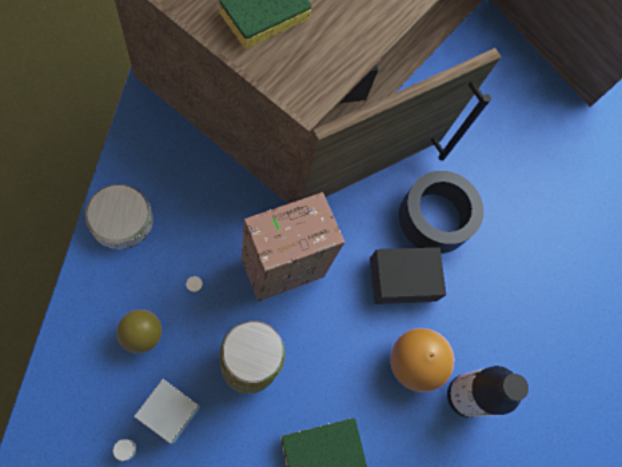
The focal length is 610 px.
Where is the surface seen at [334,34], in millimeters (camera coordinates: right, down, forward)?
(27, -233, 711)

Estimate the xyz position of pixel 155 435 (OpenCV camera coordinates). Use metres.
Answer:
(-0.195, 0.253, 0.753)

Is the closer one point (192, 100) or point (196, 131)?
point (192, 100)

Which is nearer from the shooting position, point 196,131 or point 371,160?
point 371,160

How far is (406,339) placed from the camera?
0.773 metres

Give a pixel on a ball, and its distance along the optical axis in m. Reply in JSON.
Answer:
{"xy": [139, 331], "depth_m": 0.738}

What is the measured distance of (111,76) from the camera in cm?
165.0

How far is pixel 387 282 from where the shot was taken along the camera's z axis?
0.813 metres

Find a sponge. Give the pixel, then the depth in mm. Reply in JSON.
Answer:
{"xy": [264, 8], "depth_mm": 681}

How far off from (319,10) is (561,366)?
1.903 feet

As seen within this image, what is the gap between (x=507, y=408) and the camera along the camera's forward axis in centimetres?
70.7

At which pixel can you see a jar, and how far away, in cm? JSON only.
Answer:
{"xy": [251, 356], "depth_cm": 66.5}

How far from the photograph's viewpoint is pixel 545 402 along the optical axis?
2.727 feet

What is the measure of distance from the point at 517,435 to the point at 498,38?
634 mm

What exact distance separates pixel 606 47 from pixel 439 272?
42.9cm

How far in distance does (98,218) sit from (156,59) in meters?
0.224

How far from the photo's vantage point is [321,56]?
0.699m

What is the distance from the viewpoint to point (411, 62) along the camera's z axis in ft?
3.199

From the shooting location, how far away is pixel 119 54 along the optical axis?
1.675 m
